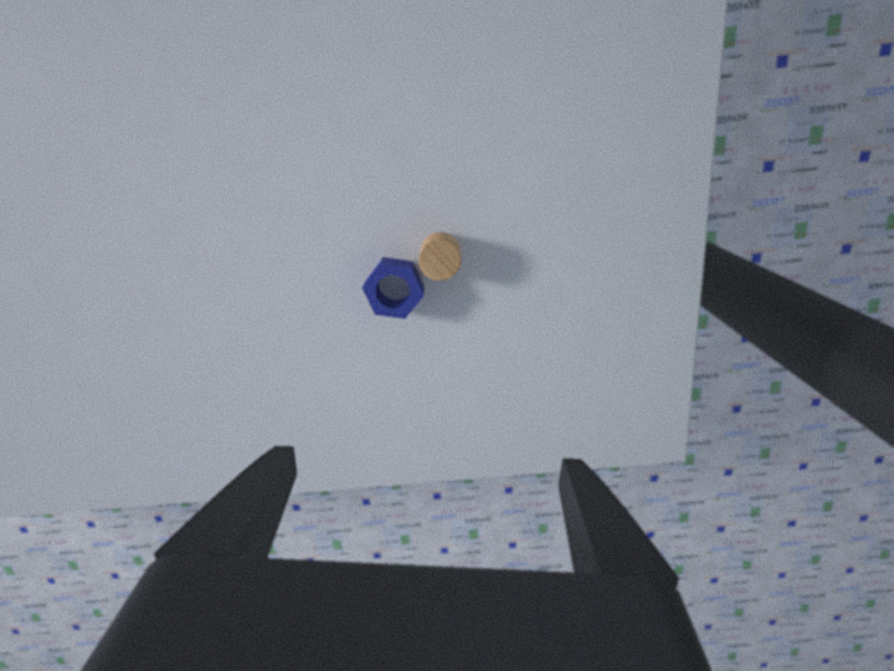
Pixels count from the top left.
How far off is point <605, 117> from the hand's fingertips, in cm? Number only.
28.6

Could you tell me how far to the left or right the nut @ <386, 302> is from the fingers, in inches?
left: 1.8

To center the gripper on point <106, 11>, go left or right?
left

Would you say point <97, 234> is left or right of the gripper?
left

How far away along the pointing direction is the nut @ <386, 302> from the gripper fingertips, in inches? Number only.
9.1

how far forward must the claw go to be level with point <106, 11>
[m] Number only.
0.250

